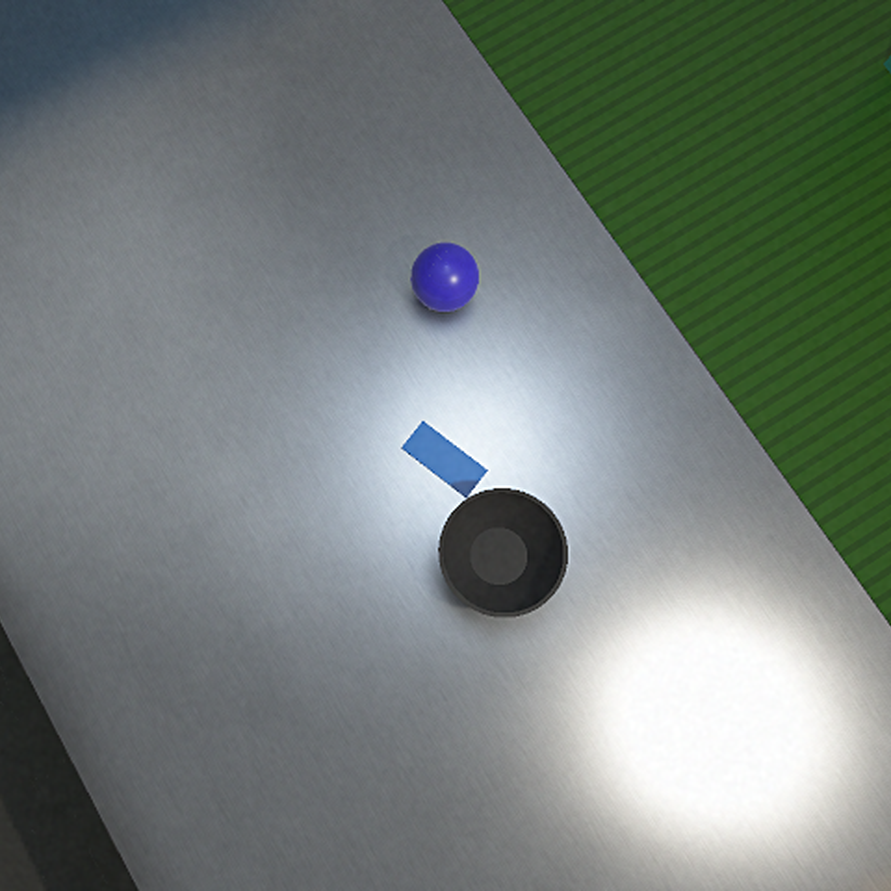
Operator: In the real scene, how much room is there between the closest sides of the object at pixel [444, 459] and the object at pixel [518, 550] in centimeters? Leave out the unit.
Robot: 2
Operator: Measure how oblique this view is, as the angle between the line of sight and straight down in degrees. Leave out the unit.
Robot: 12
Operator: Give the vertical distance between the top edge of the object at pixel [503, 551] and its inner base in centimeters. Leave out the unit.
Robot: 4
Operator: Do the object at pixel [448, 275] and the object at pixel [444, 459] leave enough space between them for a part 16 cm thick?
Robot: Nope
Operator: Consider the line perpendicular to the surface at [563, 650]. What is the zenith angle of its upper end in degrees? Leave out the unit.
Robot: 0
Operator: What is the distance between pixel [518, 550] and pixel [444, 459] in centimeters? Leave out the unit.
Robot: 9
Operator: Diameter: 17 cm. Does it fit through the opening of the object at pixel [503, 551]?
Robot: Nope
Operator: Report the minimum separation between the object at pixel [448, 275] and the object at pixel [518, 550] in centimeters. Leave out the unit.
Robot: 15
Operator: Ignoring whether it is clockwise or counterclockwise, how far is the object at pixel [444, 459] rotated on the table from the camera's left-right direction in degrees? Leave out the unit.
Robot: 38
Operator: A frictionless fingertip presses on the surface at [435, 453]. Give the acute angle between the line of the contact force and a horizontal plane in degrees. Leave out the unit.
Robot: 90
